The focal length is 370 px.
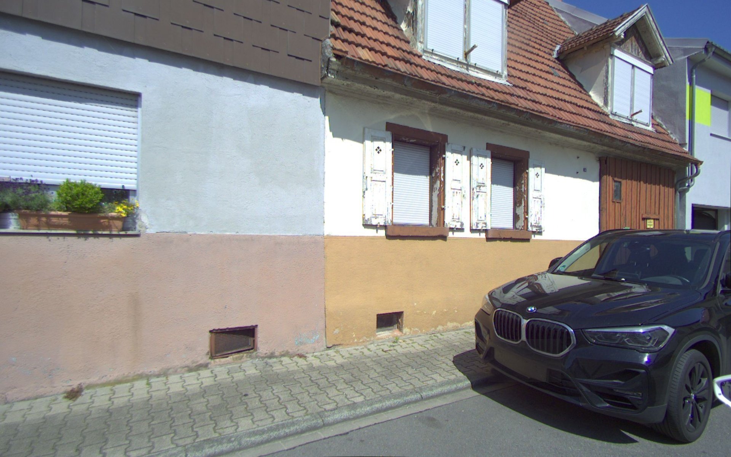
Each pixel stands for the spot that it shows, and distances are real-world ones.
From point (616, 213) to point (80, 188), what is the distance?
929 cm

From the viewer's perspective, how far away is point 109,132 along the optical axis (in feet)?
11.7

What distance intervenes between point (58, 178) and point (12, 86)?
2.63 ft

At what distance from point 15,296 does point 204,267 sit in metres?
1.47

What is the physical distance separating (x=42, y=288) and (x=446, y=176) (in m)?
4.82

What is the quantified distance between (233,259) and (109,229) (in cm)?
115

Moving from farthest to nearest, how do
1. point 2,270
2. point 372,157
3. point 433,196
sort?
point 433,196, point 372,157, point 2,270

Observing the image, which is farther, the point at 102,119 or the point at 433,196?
the point at 433,196

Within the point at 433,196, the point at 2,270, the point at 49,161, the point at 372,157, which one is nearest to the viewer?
the point at 2,270

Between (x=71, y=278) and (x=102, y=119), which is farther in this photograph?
(x=102, y=119)

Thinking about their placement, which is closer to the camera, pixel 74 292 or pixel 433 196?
pixel 74 292

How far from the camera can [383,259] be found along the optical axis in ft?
16.7

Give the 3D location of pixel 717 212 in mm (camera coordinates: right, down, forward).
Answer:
(10409, -535, 11169)

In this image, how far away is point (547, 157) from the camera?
7.00m

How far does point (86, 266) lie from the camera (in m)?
3.41

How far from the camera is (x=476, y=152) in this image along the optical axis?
5.94 m

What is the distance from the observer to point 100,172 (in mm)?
3559

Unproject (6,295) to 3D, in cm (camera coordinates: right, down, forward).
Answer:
(-301, 51, 312)

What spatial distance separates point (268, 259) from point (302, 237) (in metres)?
0.47

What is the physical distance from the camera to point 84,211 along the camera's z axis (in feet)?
11.1

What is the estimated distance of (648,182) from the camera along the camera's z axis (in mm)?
8838

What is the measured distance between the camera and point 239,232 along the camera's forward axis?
163 inches

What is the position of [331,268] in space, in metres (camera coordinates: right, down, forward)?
(-0.46, 0.45, 4.66)
